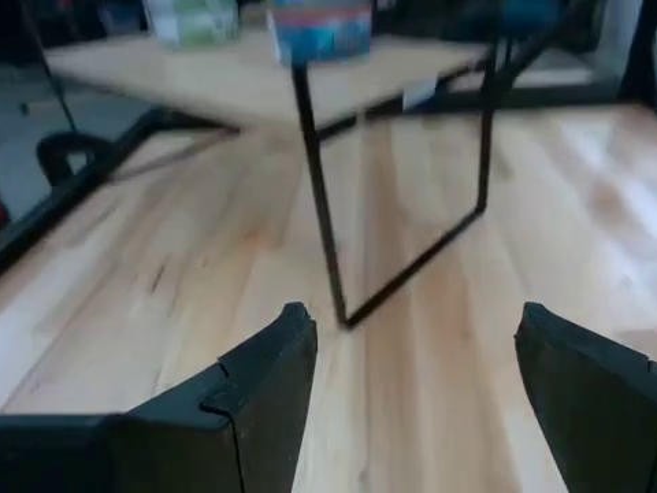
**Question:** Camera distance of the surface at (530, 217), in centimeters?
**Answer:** 40.5 centimeters

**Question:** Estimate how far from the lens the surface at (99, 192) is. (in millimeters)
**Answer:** 562 millimeters

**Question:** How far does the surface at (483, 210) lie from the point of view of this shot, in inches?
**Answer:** 16.6 inches

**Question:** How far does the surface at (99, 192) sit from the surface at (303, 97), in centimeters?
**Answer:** 42.5 centimeters

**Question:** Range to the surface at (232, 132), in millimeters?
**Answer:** 690 millimeters

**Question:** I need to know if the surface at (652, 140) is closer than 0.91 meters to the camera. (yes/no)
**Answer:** yes

